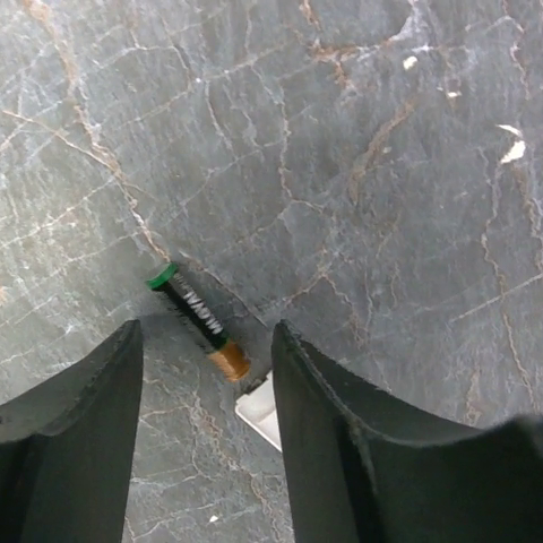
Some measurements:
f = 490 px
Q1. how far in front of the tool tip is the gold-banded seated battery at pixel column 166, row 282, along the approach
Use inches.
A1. Around 0.3 inches forward.

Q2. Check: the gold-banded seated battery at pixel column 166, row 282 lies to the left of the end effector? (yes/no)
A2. Yes

